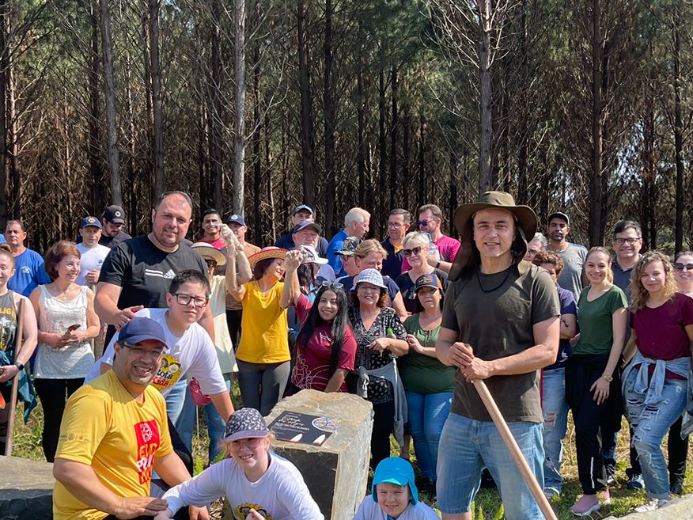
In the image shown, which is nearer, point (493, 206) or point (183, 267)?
point (493, 206)

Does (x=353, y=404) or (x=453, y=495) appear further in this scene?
(x=353, y=404)

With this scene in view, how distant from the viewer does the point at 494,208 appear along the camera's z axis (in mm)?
3944

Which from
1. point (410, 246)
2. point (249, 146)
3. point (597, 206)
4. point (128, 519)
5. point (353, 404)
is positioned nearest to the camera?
point (128, 519)

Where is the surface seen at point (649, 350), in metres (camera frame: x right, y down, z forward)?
(2.10, 0.63, 5.76)

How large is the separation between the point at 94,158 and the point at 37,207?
18.2 ft

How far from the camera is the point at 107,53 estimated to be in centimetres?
1694

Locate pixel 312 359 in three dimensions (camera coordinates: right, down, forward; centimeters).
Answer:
(-25, 74, 613)

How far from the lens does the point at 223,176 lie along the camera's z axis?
74.8 feet

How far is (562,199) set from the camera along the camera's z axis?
21.8 metres

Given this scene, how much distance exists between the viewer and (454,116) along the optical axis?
79.6 ft

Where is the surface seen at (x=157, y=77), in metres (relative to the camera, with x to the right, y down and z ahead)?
(-4.12, -3.95, 18.29)

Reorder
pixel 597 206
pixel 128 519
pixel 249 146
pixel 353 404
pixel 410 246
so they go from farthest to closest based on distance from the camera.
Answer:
1. pixel 249 146
2. pixel 597 206
3. pixel 410 246
4. pixel 353 404
5. pixel 128 519

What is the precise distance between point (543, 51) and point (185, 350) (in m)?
17.8

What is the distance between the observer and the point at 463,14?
43.0 feet

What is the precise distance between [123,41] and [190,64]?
12.9 feet

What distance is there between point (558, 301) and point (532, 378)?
1.30ft

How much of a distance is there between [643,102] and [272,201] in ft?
40.0

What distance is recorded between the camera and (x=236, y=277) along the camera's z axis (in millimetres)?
6405

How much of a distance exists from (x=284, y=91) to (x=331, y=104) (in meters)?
1.79

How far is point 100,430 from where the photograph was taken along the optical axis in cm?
381

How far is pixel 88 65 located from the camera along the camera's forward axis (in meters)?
21.8

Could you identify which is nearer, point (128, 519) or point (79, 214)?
point (128, 519)
